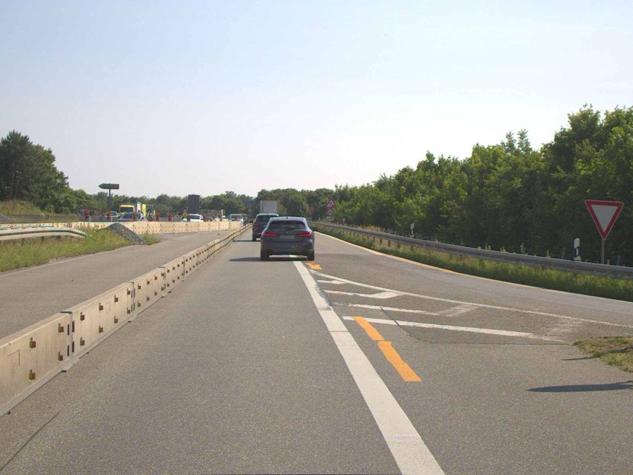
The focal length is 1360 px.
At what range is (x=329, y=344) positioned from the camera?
51.2 ft

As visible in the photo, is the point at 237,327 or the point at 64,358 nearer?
the point at 64,358

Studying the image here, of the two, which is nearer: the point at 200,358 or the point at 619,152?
the point at 200,358

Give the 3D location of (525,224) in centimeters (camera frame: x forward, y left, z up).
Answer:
(5409, -830, 51)

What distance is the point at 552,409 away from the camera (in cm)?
1059

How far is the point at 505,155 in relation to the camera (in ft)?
214

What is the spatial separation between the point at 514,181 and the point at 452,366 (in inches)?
1867

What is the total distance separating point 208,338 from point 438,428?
22.6 ft

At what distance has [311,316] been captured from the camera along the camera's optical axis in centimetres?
1994

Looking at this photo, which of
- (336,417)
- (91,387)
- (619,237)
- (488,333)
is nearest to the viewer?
(336,417)

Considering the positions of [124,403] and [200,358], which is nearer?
[124,403]

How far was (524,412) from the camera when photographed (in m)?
10.4

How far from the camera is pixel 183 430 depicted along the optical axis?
9425 millimetres

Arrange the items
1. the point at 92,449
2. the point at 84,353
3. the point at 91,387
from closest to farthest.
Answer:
1. the point at 92,449
2. the point at 91,387
3. the point at 84,353

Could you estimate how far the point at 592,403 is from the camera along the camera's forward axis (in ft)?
35.8

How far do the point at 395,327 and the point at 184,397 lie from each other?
288 inches

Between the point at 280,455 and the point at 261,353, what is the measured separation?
6022 millimetres

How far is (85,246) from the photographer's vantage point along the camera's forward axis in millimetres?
47320

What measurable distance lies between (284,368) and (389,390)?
6.42 feet

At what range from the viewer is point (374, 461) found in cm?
832

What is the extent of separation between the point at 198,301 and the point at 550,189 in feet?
111

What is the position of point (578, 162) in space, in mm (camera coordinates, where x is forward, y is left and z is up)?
(51453, -9896, 2815)

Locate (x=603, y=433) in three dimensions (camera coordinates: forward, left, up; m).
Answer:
(9.41, -1.98, -1.34)
